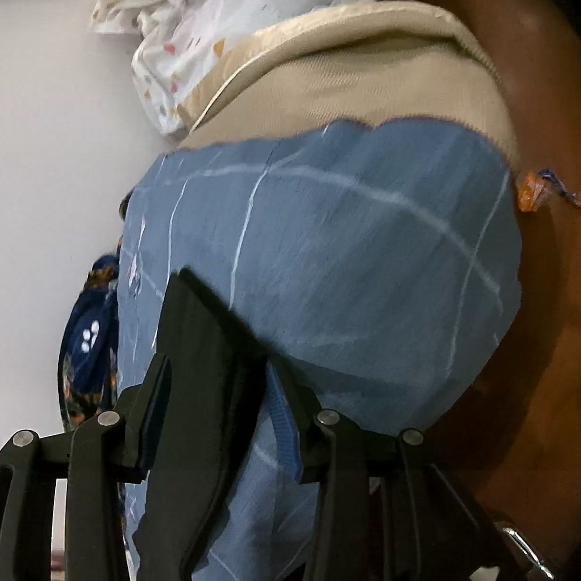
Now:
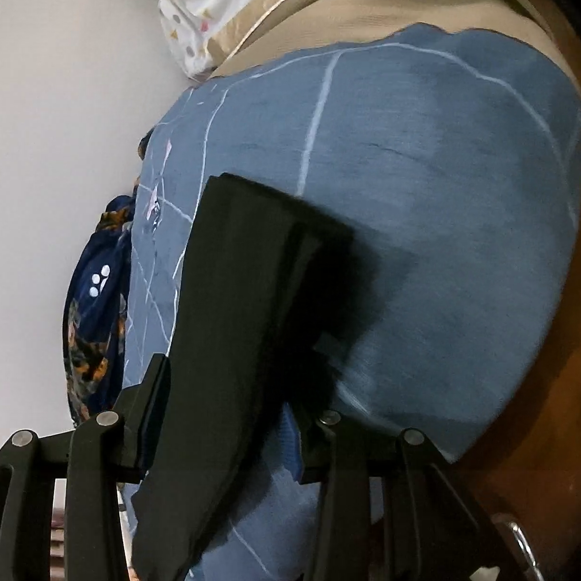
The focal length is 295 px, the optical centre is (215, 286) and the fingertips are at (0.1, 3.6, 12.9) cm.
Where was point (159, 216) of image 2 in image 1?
[139, 286]
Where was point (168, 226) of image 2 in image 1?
[146, 297]
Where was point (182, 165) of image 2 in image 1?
[154, 244]
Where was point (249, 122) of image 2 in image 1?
[200, 225]
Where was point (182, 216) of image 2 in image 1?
[156, 292]
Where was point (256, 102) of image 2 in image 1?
[204, 206]
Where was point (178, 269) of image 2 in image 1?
[155, 342]
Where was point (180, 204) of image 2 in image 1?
[154, 279]
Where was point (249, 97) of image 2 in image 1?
[201, 197]
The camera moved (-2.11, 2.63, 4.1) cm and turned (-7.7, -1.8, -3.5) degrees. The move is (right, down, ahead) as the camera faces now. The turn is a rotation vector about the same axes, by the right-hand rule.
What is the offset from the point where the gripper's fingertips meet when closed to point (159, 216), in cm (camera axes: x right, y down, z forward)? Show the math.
In image 1: (139, 286)
Lens distortion: too large to triangulate
Depth ≈ 35.4 cm
Right of the camera ≈ -6.9 cm
Down from the camera ≈ -8.7 cm
From the fingertips = (right, down, depth) - fingertips = (-6.9, -8.7, 35.4) - (0.1, 3.6, 12.9) = (-7.0, -12.3, 22.5) cm
Between the fingers? no
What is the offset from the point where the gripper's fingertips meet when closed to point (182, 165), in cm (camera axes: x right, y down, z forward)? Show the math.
In image 1: (154, 244)
Lens distortion: too large to triangulate
Depth ≈ 26.7 cm
Right of the camera ≈ -3.2 cm
Down from the camera ≈ -11.8 cm
From the fingertips = (right, down, depth) - fingertips = (-3.2, -11.8, 26.7) - (0.1, 3.6, 12.9) = (-3.3, -15.4, 13.8) cm
Between the fingers? no
